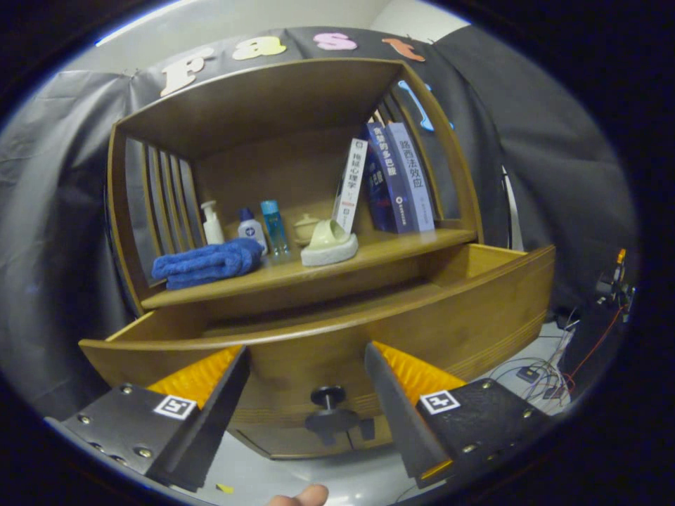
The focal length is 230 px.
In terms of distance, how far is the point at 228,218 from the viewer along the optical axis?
58.1cm

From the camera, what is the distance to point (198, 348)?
0.125m

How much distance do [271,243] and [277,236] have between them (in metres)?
0.026

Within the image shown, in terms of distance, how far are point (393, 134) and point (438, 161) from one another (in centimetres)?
43.2

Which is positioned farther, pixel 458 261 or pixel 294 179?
pixel 294 179

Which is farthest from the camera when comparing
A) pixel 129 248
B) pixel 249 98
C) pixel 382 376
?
pixel 249 98

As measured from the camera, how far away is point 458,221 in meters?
0.342

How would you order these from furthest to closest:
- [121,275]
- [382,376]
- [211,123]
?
[121,275] → [211,123] → [382,376]

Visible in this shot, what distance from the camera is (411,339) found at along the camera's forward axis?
147 mm

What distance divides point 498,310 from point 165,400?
0.765 feet

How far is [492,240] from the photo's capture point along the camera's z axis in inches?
31.65

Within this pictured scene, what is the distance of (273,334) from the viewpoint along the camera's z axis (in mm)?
134

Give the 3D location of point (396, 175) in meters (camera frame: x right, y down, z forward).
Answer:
(0.119, -0.172, 0.415)

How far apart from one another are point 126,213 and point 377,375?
1.359 feet

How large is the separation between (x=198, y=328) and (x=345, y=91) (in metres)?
0.633

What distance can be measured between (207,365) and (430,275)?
1.362ft

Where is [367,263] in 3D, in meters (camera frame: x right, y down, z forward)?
(0.037, 0.015, 0.283)

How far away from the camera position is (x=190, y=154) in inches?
18.97

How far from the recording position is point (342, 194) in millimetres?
445

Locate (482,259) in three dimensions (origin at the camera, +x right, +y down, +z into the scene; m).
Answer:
(0.200, 0.008, 0.270)

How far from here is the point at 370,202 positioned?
56.8cm

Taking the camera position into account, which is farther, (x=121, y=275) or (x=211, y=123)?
(x=121, y=275)

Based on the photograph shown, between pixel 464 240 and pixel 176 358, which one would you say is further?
pixel 464 240
